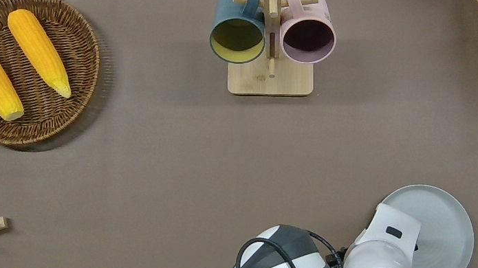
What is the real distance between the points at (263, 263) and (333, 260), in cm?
24.3
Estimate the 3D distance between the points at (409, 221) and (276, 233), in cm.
19.5
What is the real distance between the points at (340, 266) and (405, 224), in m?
0.153
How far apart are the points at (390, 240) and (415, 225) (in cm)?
4.1
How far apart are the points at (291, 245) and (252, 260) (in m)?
0.049
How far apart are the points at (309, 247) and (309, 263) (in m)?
0.021
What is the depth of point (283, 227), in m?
0.578
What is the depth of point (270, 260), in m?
0.536
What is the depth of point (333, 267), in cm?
74.5
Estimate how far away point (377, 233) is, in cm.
63.8
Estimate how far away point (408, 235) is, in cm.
63.8
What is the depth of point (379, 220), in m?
0.644
